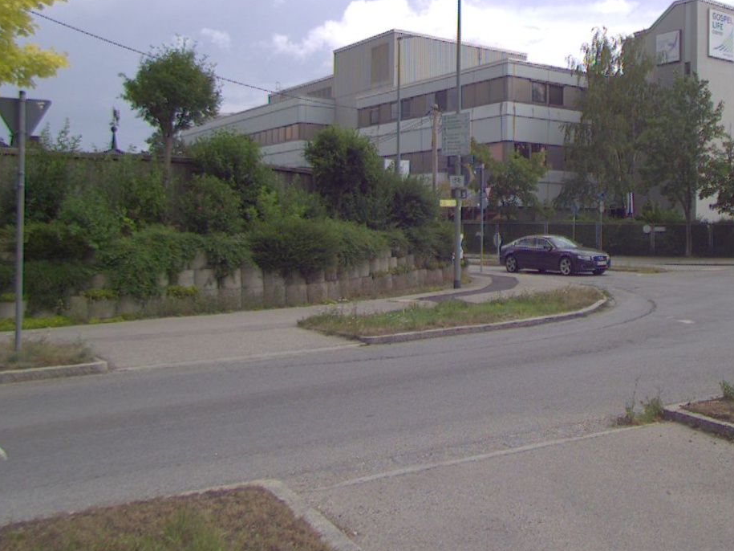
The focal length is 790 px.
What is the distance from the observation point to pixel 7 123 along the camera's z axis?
30.0 ft

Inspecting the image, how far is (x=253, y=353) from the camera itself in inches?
370

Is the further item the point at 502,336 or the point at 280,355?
the point at 502,336

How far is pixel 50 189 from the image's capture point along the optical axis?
54.0 feet

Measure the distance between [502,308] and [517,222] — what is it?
32327 mm

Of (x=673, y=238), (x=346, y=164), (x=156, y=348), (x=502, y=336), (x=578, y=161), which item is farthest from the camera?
(x=578, y=161)

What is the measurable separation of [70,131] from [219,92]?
3.16 m

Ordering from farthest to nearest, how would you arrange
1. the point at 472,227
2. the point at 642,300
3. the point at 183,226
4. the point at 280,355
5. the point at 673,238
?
the point at 472,227 → the point at 673,238 → the point at 183,226 → the point at 642,300 → the point at 280,355

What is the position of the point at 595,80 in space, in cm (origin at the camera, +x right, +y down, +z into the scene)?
(1485, -1208, 4922)

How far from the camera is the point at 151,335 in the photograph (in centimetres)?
1142

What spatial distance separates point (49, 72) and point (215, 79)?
7.94 metres

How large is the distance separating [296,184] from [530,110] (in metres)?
38.8

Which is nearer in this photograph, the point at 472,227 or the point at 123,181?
the point at 123,181

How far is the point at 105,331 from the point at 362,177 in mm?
11773

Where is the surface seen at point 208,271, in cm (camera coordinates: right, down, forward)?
(-314, -9, 1649)

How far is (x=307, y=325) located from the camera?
1177cm

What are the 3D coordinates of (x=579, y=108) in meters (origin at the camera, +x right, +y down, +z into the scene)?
(14.60, -10.92, 52.28)

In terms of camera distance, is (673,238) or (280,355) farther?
(673,238)

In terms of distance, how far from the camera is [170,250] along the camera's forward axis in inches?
635

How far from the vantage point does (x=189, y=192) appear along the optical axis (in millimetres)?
17252

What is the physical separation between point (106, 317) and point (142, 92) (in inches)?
212

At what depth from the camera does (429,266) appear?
22058 millimetres

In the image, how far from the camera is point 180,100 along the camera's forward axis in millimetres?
17542
